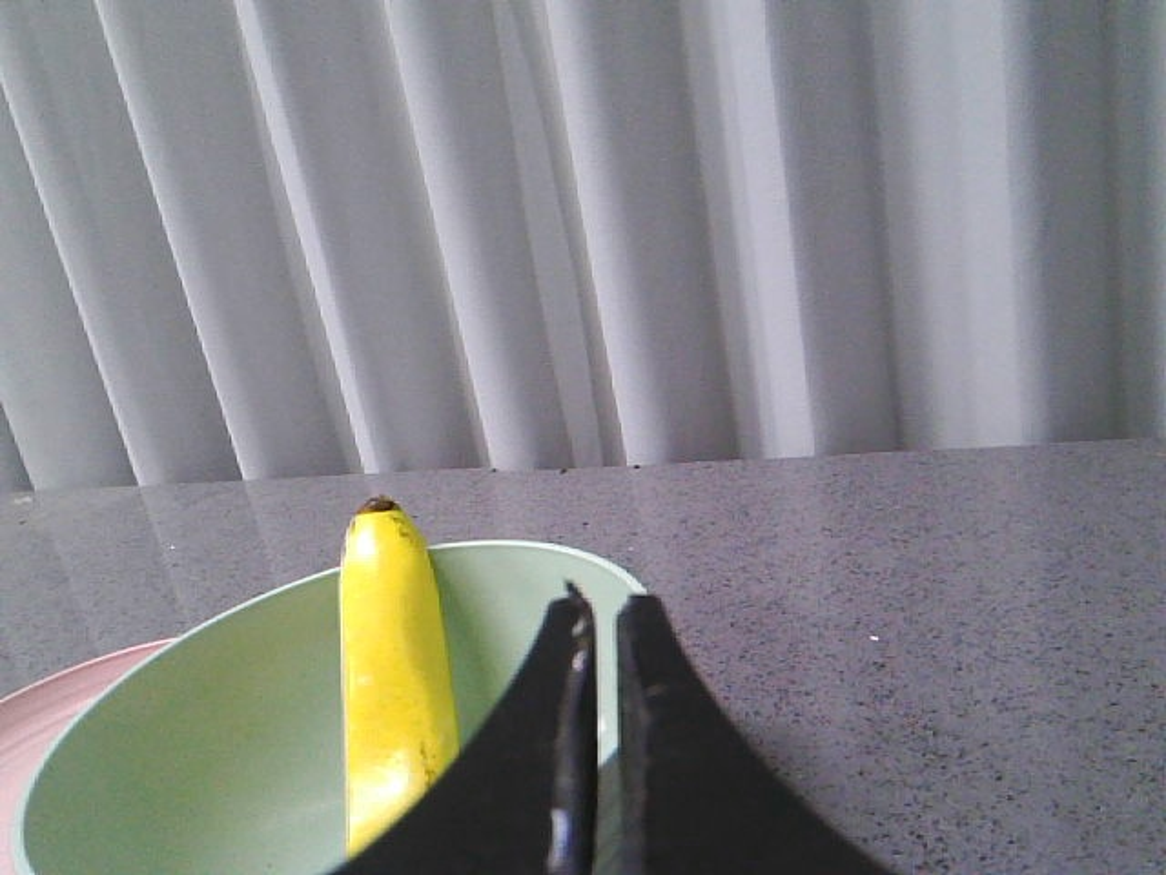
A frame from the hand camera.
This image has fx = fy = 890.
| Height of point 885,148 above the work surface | 21.0 centimetres |
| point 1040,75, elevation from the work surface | 23.7 centimetres |
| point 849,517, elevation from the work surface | 0.0 centimetres |
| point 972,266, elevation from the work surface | 12.3 centimetres |
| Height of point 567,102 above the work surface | 28.3 centimetres |
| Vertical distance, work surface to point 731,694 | 0.0 centimetres |
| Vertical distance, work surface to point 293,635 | 7.9 centimetres |
